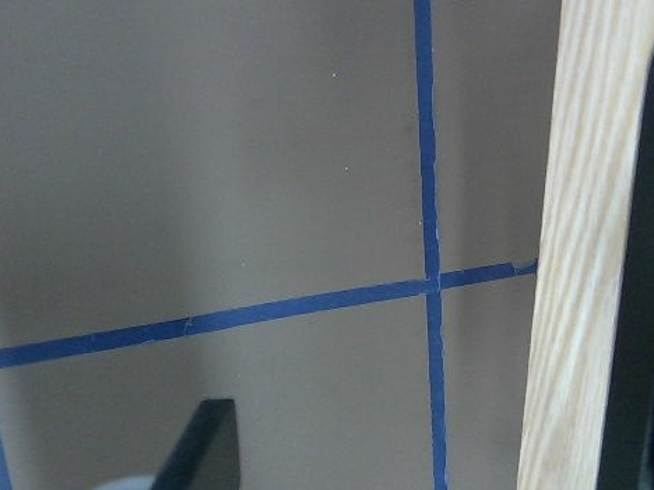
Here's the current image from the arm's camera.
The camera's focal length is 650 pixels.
Give me the range from the camera to the point at (467, 201).
=> approx. 373 mm
Give me the range from the camera to the point at (421, 367).
=> approx. 388 mm
Give me the range from the camera to the point at (407, 112).
=> approx. 352 mm
Give me the range from the camera to the point at (18, 365).
=> approx. 329 mm
Give me the range from the camera to the point at (414, 130).
=> approx. 355 mm
Give me the range from the camera to the point at (10, 288).
=> approx. 320 mm
Is the point at (544, 409) more distant from the camera than 81 mm?
=> yes
